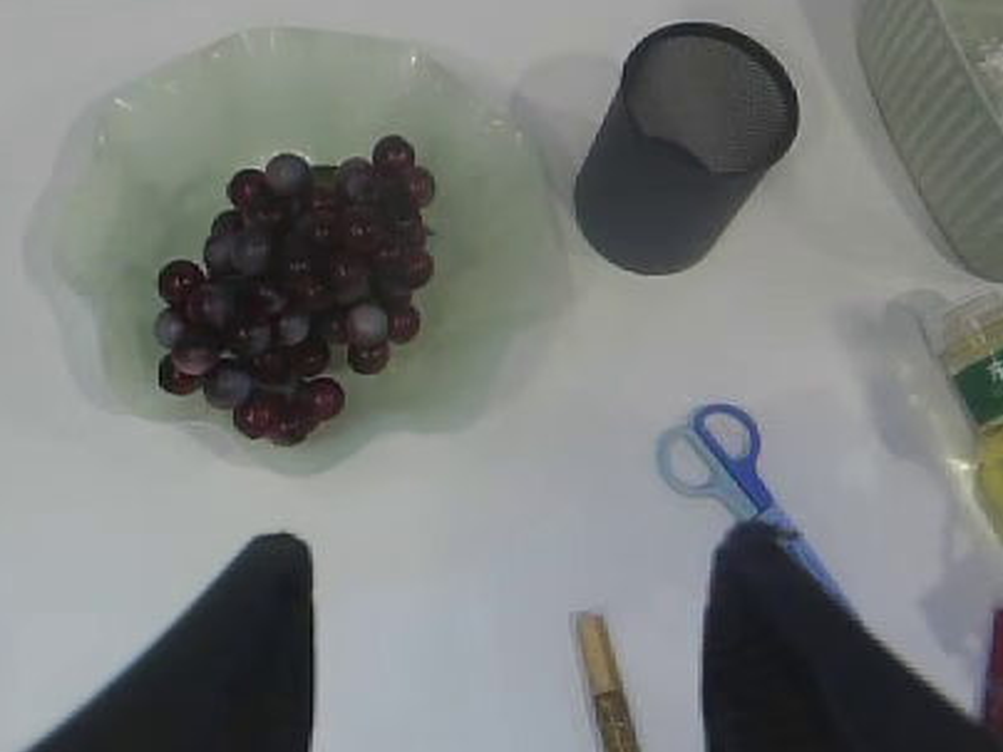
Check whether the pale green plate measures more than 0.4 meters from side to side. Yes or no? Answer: no
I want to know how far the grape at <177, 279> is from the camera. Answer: approx. 0.489 meters
